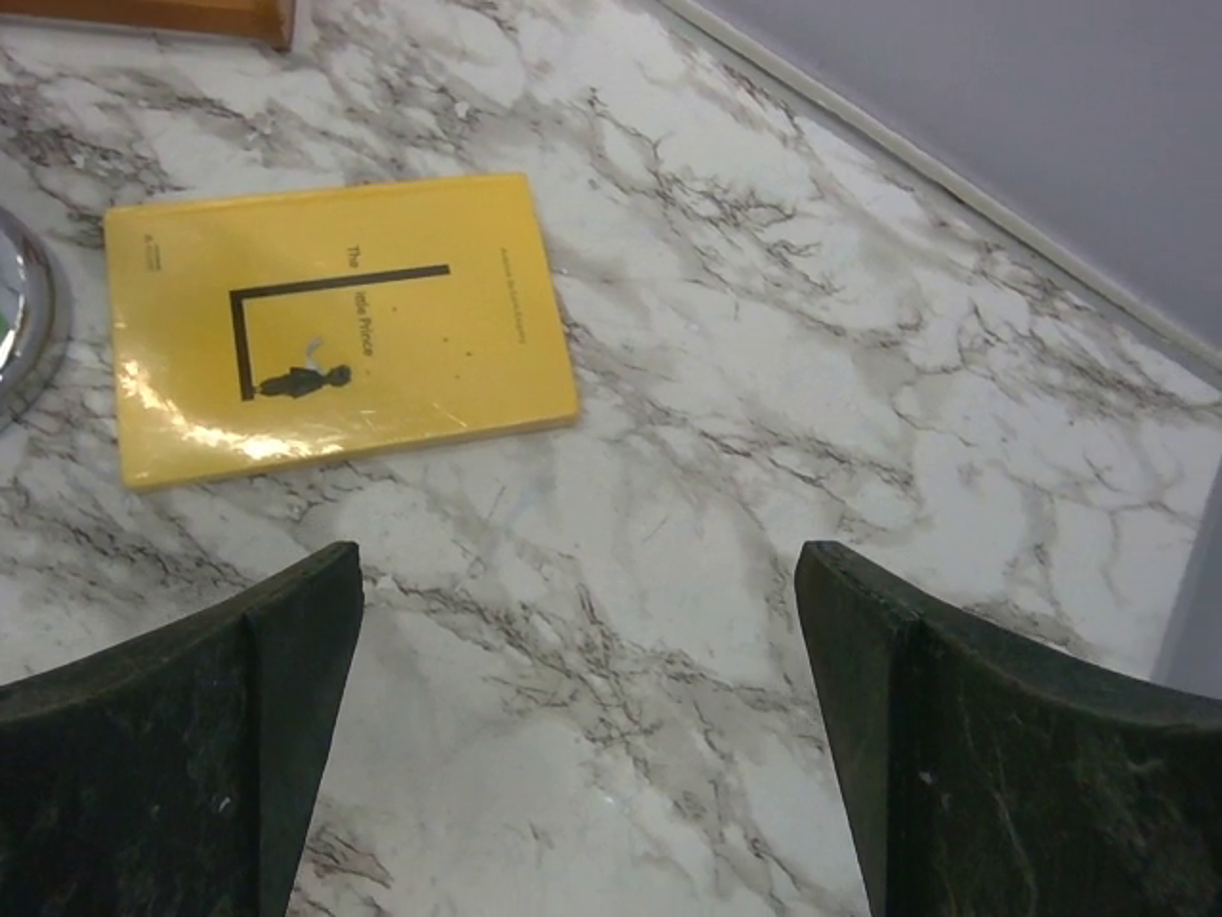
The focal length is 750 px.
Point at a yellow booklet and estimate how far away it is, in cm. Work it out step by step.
Location: (308, 325)
Endpoints: (114, 350), (554, 298)
Size in the image = sqrt((554 - 114)^2 + (350 - 298)^2) = 443 px
Real size ≈ 21.5 cm
Distance from the camera = focal length * real size / size in the image = 750 * 21.5 / 443 = 36.4 cm
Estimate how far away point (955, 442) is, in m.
0.44
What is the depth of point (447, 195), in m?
0.41
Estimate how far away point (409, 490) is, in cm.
37.4
